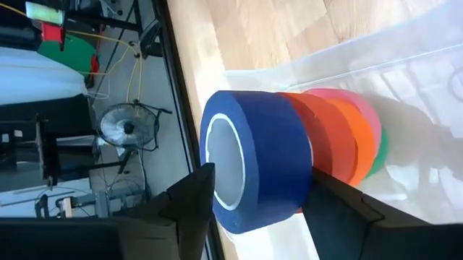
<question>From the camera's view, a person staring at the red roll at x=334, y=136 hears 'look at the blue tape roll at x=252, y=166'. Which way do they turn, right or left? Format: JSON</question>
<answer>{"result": "left"}</answer>
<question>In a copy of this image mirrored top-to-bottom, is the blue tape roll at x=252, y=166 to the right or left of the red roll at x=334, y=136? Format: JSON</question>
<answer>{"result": "left"}</answer>
